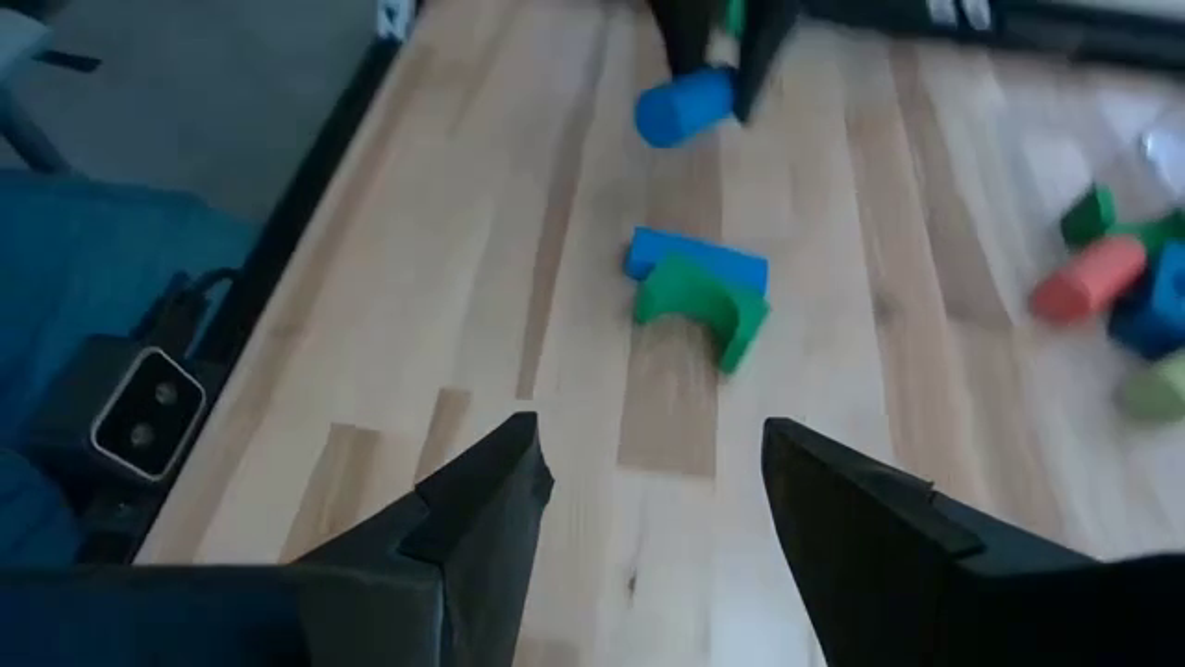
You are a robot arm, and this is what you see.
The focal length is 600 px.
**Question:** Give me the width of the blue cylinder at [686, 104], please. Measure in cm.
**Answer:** 2.8

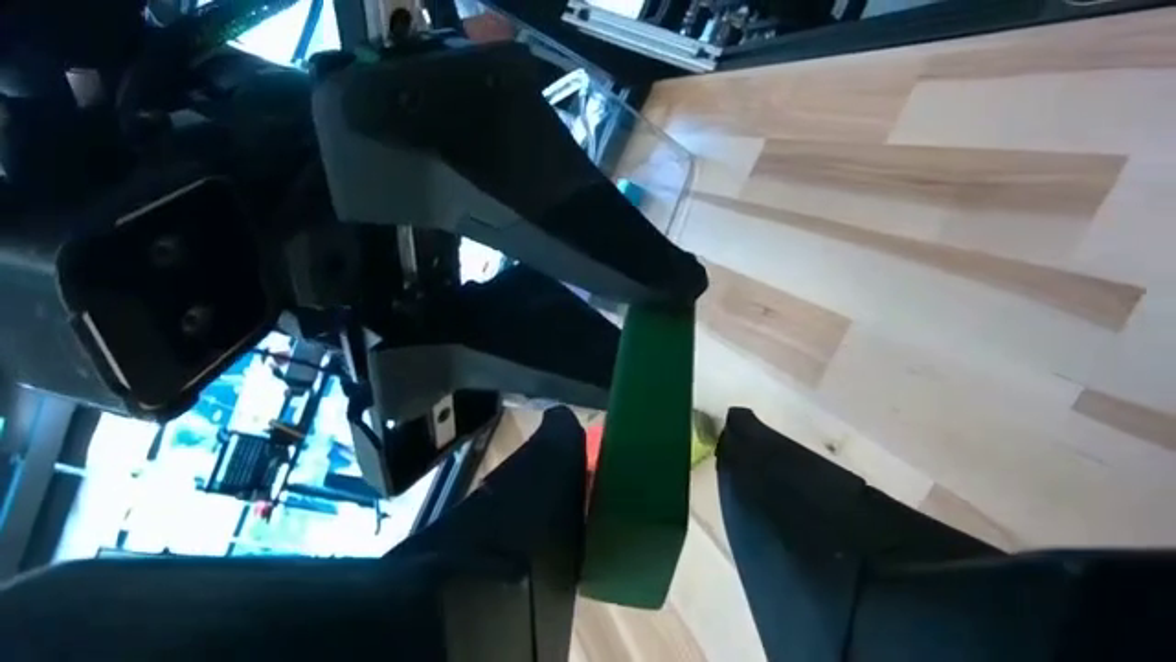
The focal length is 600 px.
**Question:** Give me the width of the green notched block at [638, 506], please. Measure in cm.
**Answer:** 1.4

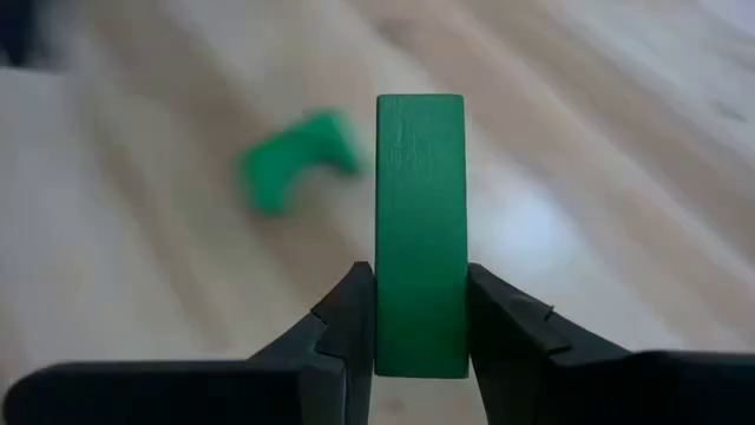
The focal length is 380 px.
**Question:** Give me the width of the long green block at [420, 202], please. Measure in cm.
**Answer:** 2.3

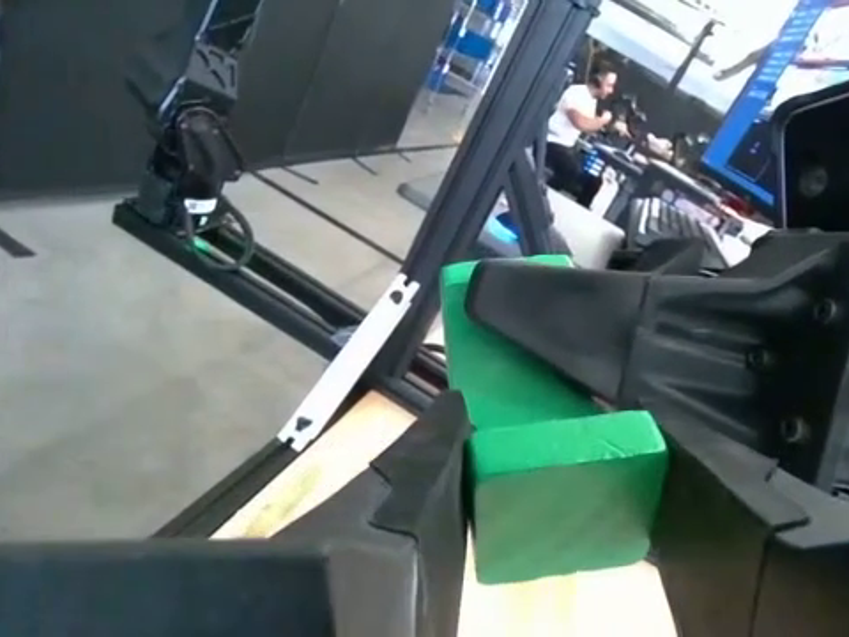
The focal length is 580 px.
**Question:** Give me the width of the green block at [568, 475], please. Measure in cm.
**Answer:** 2.9

